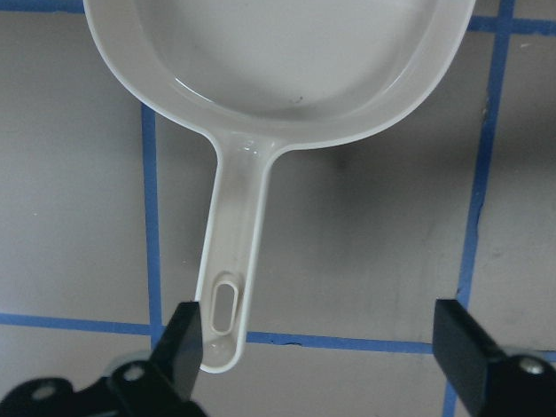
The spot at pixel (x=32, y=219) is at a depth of 31.9 centimetres.
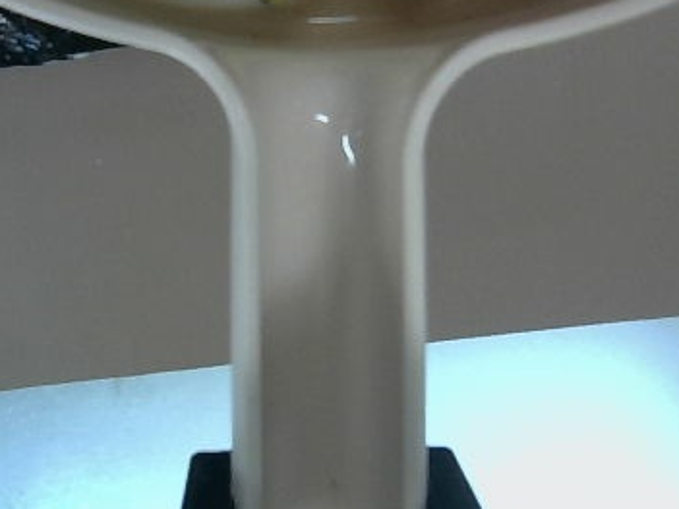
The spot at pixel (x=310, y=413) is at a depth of 13.6 centimetres.
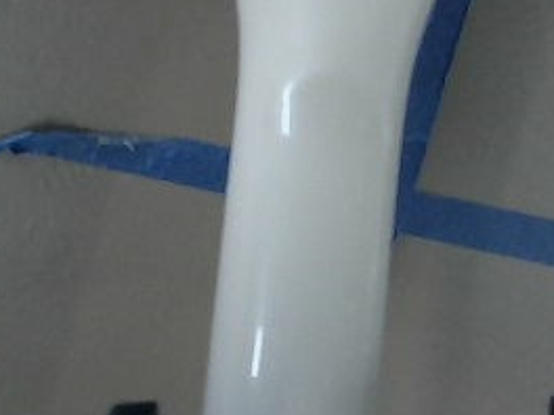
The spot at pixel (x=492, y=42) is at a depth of 18.4 centimetres.
